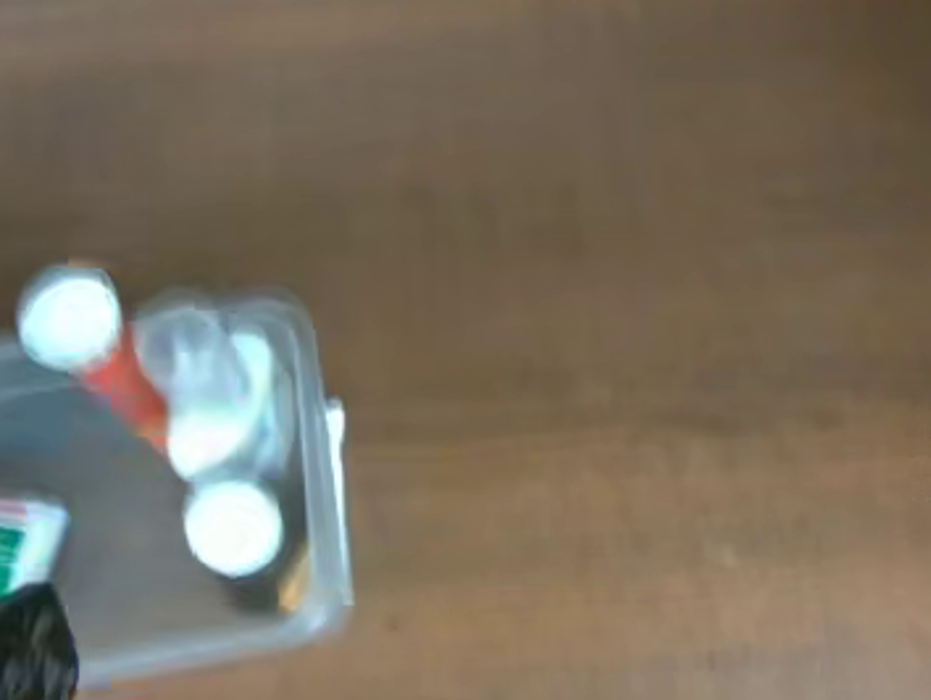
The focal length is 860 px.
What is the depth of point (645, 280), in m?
0.450
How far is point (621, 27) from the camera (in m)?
0.524
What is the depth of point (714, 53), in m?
0.511
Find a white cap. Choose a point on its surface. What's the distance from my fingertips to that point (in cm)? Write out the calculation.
Where the fingertips would meet: at (479, 631), depth: about 9.5 cm
White cap: at (235, 522), depth: about 29.0 cm
Forward = object depth - fingertip depth = 29.0 - 9.5 = 19.5 cm
Right of the fingertips: about -8.3 cm
Down from the fingertips: about 3.5 cm
Straight-line distance = sqrt(forward^2 + right^2 + down^2) = sqrt(19.5^2 + (-8.3)^2 + 3.5^2) = 21.5 cm
